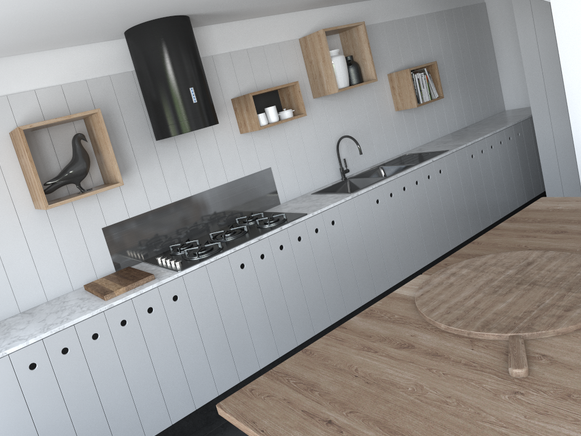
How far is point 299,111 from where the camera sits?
3.76 m

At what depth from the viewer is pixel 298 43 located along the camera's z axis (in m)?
3.98

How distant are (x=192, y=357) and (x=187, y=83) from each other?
5.18 feet

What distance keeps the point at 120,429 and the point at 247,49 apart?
261cm

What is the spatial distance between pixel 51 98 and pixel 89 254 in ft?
3.13

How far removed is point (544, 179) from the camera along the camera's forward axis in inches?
190

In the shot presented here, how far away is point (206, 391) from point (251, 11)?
2.47 metres

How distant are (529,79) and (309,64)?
2.06 meters

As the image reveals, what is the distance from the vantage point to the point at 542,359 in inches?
51.1

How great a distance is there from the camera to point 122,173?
10.4ft

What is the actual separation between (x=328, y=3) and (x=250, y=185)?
1.62 m

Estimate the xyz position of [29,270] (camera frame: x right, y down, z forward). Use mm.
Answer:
(-1491, 300, 2854)

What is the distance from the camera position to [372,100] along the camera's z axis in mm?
4495

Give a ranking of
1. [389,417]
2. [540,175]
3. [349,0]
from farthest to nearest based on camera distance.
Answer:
[540,175]
[349,0]
[389,417]

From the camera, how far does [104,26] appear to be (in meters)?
2.69

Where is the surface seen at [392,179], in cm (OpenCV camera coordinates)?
(75, -29, 384)

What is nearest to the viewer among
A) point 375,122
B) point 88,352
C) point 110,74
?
point 88,352

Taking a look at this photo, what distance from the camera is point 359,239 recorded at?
12.0ft

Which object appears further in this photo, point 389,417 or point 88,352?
point 88,352

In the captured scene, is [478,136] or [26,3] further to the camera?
[478,136]

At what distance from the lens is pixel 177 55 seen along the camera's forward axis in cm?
292

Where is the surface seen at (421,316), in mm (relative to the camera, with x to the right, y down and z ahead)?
(412, 310, 1651)

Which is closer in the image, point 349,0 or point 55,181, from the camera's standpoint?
point 55,181
